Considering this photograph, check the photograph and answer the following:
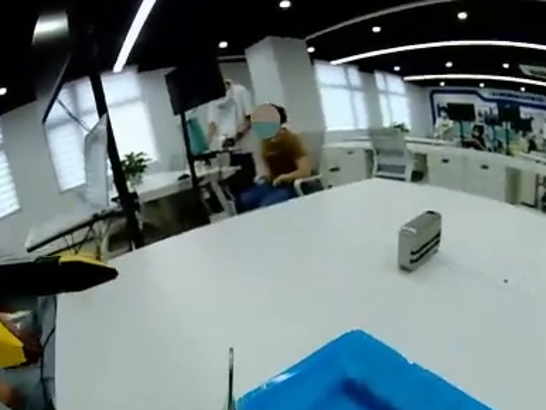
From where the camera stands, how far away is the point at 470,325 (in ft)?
0.910

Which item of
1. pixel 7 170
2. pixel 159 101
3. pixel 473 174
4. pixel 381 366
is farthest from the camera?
pixel 159 101

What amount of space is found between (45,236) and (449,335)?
848 millimetres

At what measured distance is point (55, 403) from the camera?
20.5 centimetres

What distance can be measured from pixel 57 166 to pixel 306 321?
424.2cm

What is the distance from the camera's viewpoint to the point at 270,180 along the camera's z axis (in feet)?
7.316

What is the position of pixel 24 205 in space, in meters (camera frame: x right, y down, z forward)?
(-3.299, -0.215, 3.068)

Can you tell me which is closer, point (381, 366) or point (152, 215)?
point (381, 366)

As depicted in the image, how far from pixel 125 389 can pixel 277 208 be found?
2.234ft

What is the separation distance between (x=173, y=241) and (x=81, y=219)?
0.252 metres

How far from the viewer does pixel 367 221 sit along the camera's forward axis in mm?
670

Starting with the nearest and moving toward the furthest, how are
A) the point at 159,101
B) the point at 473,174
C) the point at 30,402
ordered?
the point at 30,402 → the point at 473,174 → the point at 159,101

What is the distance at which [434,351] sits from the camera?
25.2 centimetres

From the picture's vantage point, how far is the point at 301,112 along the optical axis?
389.2 cm

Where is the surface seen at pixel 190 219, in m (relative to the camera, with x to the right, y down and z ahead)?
(-0.755, 0.126, 2.682)

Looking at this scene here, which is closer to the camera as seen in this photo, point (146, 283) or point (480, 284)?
point (480, 284)

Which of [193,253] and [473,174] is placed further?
[473,174]

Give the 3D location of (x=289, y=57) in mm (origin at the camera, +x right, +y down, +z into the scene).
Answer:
(281, -1985, 3652)

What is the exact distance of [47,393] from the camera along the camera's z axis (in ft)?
1.493

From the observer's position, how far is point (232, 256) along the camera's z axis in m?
0.554

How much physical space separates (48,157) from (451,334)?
4.445 metres

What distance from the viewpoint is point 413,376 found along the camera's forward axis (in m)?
0.175

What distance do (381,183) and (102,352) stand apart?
105.9cm
